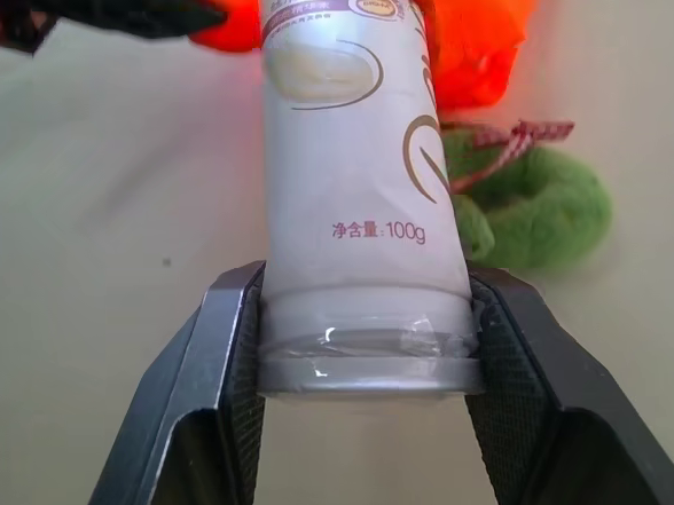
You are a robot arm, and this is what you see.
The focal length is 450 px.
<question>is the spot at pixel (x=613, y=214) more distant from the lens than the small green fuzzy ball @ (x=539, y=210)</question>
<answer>yes</answer>
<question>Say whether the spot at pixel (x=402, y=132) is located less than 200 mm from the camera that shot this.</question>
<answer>yes</answer>
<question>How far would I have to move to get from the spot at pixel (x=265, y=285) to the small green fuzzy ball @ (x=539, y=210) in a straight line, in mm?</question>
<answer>97</answer>
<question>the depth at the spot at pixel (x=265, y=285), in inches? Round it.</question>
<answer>3</answer>
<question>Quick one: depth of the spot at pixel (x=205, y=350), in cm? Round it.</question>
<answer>6</answer>
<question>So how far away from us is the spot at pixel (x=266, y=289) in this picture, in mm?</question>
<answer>80</answer>
